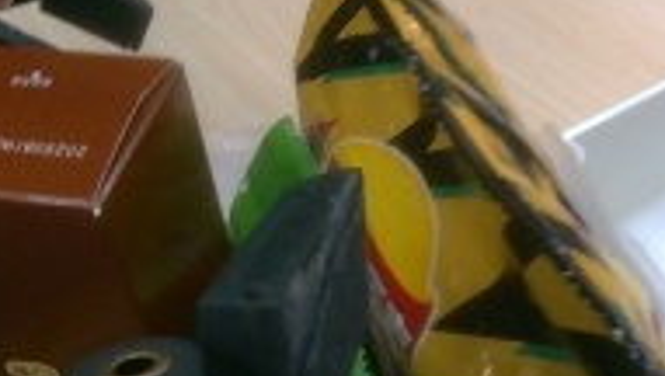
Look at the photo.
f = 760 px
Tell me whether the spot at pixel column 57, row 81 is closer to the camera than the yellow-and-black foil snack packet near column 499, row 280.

No

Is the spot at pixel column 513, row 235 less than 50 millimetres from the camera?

No

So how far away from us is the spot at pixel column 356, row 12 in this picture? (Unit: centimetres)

~17.6 centimetres

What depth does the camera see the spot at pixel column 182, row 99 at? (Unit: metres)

~0.180 metres

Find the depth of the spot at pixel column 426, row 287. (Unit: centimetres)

~14.4 centimetres

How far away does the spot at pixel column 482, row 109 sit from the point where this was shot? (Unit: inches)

~6.0 inches

